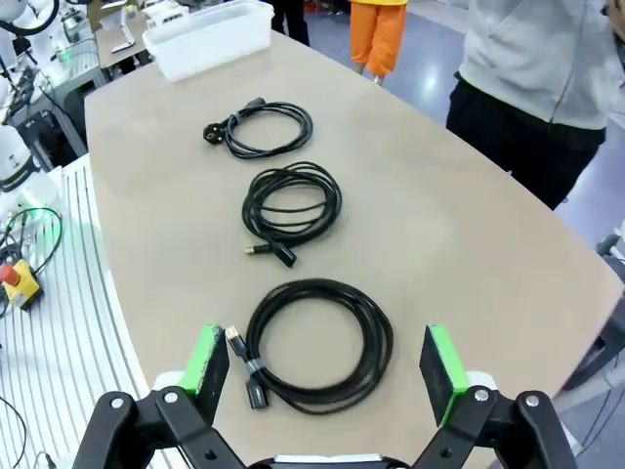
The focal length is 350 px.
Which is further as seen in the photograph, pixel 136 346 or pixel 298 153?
pixel 298 153

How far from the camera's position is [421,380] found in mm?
343

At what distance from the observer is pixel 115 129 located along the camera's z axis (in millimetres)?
683

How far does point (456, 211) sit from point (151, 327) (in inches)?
17.11

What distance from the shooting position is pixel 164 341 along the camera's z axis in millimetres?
389

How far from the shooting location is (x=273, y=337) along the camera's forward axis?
1.265 feet

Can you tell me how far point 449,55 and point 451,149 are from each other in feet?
8.947

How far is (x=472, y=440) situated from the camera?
0.085 m

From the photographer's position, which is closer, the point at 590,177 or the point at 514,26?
the point at 514,26

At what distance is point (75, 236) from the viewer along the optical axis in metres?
0.702

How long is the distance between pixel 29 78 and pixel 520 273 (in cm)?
239.9

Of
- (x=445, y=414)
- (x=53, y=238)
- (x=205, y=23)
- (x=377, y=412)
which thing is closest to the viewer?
(x=445, y=414)

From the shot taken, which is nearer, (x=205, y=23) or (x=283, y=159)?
(x=283, y=159)

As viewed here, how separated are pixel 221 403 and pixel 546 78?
0.743 m

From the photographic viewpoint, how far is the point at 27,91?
135.7cm

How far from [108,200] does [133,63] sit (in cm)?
253.8

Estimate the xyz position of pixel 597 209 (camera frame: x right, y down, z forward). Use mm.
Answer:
(1600, -184, 1550)

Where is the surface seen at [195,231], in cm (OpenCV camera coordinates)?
(-16.9, -1.6, 48.6)

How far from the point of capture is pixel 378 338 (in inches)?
14.39

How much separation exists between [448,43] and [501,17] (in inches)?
112.85

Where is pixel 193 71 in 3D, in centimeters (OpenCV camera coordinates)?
(-30.0, -42.4, 78.1)

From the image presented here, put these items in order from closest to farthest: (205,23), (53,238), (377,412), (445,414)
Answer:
(445,414)
(377,412)
(53,238)
(205,23)

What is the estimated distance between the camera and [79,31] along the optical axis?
2.561 m
